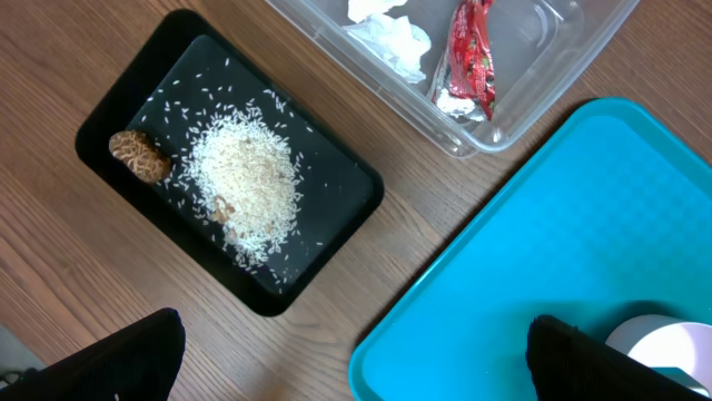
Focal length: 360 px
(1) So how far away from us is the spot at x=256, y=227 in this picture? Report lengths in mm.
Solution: 390mm.
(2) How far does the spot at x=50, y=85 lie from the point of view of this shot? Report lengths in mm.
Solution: 390mm.
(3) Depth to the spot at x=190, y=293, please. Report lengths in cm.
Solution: 40.2cm.
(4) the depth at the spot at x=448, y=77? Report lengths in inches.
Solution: 13.6in.
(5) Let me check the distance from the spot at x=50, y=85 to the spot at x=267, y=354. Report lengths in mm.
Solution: 379mm.
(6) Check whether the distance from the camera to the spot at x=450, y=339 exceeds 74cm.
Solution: No.
